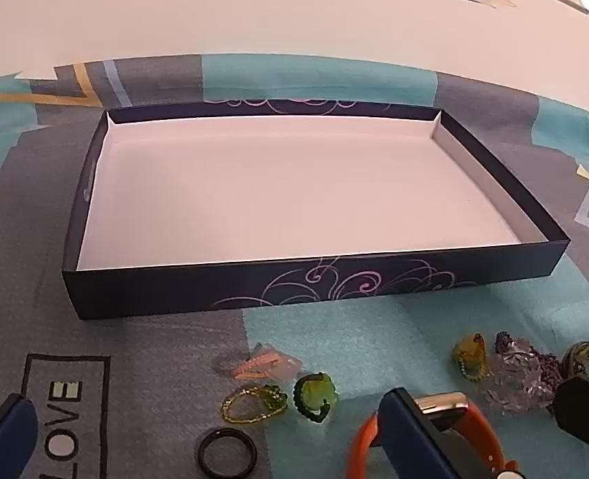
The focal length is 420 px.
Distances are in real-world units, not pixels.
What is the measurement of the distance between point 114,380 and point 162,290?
0.046m

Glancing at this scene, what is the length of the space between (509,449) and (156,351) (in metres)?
0.170

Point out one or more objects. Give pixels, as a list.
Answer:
- pink clip [260, 364]

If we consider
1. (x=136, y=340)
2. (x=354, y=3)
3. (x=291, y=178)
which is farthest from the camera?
(x=354, y=3)

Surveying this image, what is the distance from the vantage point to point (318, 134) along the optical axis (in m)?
0.350

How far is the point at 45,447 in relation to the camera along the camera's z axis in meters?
0.129

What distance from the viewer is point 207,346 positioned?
0.182m

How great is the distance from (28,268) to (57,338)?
56mm

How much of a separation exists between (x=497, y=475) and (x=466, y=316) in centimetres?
15.6

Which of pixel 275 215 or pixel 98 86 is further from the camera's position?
pixel 98 86

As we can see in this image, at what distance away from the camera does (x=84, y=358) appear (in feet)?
0.541

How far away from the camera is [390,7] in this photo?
39.2 centimetres

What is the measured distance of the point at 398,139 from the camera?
37.0 cm

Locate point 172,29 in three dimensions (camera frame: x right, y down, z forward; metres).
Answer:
(-0.107, -0.204, 0.361)

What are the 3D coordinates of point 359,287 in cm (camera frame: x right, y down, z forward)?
(3.3, 2.4, 21.1)

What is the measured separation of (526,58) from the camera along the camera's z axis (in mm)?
452

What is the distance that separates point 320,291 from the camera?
0.206 m

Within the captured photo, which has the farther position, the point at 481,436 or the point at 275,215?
the point at 275,215
